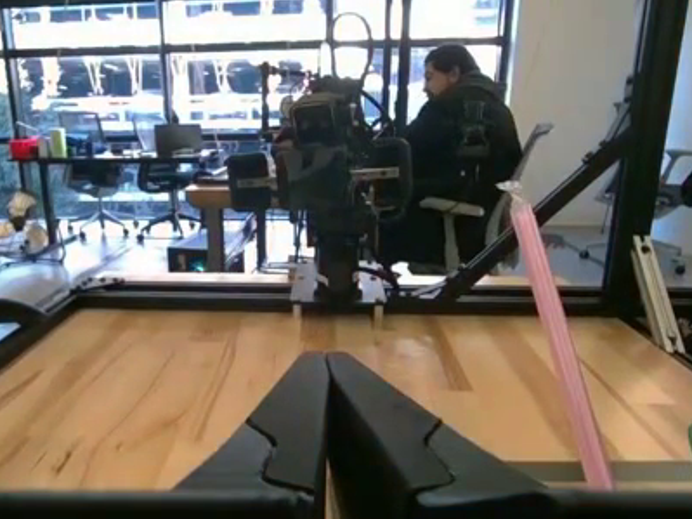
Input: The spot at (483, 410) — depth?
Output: Roughly 1.8 feet.
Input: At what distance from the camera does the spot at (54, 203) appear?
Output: Roughly 14.6 feet.
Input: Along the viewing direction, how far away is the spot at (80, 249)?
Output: Roughly 14.6 feet.
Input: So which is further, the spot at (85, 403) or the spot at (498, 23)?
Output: The spot at (498, 23).
